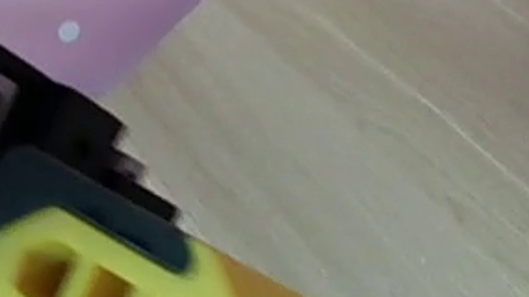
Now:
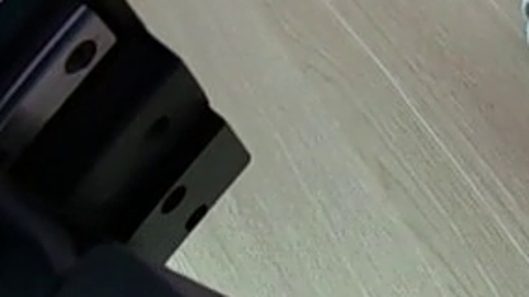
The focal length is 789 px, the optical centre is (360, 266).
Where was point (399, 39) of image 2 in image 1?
[442, 75]
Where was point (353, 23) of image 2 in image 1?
[395, 69]
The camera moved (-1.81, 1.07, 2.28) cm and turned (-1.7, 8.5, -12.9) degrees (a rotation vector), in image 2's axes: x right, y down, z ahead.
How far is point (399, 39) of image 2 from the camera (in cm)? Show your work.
Same point in image 1: (442, 75)
Lens distortion: too large to triangulate
Estimated depth ≈ 50.6 cm
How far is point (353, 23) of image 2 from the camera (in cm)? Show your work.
Same point in image 1: (395, 69)
Lens distortion: too large to triangulate
Estimated depth ≈ 52.1 cm
